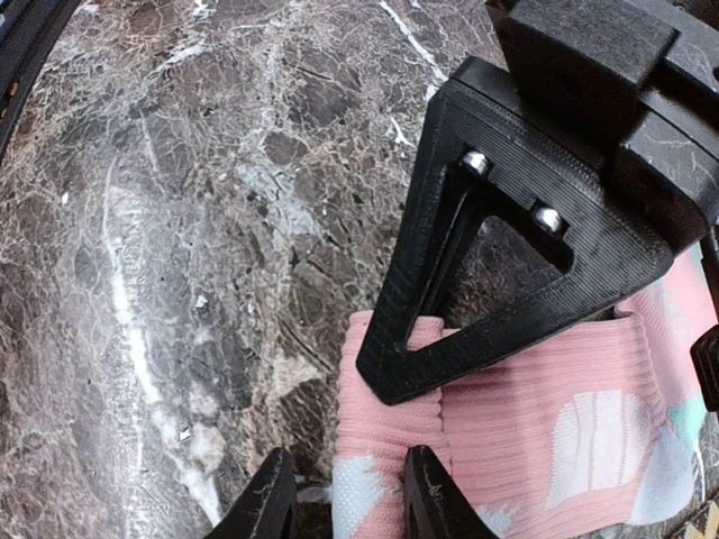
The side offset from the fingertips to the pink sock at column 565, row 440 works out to 0.076 meters right.
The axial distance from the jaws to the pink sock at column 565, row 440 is 0.013 meters.
